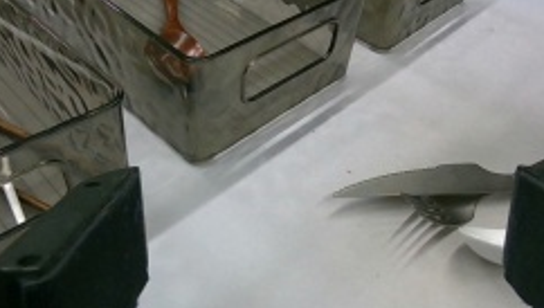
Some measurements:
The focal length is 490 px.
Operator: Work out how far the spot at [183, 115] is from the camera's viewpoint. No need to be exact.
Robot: The spot at [183, 115] sits about 0.27 meters away.
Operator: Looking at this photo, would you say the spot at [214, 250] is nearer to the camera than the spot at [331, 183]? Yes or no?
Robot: Yes
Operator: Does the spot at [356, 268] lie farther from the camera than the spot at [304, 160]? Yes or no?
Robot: No
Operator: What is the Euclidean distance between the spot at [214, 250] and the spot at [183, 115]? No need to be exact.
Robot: Somewhere around 0.08 meters.
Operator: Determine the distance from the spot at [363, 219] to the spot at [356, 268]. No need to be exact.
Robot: Around 0.03 meters, point to point.
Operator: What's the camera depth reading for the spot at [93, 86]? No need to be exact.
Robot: 0.23 meters or so.
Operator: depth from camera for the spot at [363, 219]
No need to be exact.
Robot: Its depth is about 0.28 meters.
